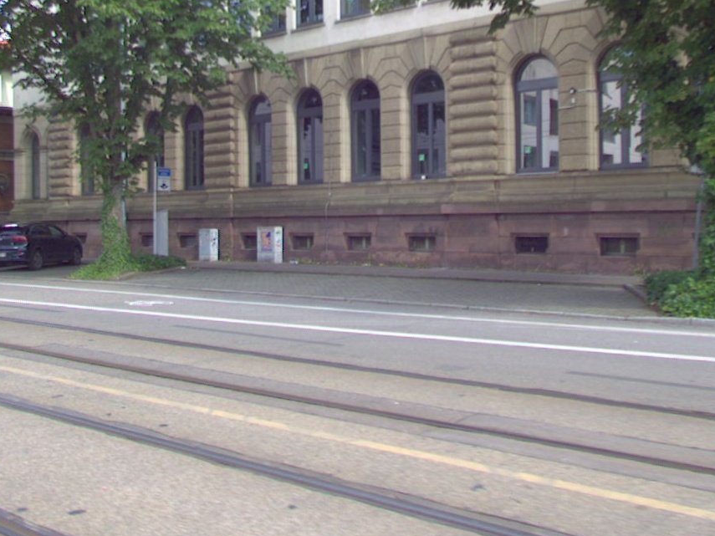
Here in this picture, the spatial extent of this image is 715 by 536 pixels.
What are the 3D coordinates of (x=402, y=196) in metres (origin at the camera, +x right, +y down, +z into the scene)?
(1.26, -1.97, 23.24)

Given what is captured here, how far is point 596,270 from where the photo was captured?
19663mm

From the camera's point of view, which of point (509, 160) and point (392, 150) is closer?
point (509, 160)

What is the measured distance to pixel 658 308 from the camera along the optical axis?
13320mm

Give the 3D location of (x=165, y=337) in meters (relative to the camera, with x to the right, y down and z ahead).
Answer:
(-2.50, 0.87, 10.89)

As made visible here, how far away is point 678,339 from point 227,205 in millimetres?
19313

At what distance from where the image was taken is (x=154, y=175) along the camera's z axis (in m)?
25.9

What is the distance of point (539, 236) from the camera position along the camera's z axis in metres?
20.6

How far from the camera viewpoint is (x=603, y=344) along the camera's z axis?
9.92m

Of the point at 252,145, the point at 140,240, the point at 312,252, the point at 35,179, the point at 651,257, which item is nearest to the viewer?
the point at 651,257

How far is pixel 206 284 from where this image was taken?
20054 millimetres

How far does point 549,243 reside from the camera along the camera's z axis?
2040 cm

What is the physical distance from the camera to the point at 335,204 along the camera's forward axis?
81.3 ft

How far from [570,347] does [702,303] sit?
3574mm

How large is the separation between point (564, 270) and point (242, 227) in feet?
37.3

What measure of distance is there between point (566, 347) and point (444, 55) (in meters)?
14.1

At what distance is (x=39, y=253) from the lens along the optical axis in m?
27.0

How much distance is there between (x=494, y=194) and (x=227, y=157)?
10.2 meters

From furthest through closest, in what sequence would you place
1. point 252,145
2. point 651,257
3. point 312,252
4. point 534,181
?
1. point 252,145
2. point 312,252
3. point 534,181
4. point 651,257

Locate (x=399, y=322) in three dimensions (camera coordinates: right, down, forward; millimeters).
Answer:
(617, 764, 12412)

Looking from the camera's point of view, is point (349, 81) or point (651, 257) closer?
point (651, 257)

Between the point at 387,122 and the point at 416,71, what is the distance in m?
1.61

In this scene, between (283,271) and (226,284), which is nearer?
(226,284)
